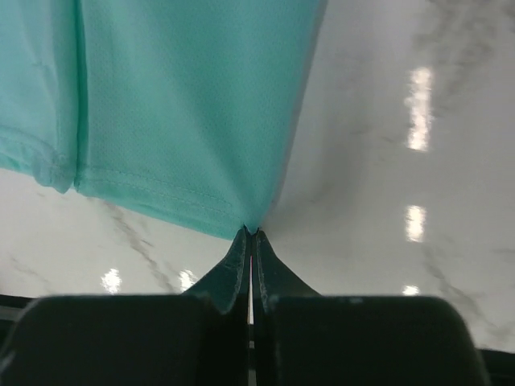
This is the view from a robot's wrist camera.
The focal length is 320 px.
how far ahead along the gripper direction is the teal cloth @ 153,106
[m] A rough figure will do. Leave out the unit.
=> 0.04
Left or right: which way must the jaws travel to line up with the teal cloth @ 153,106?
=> left
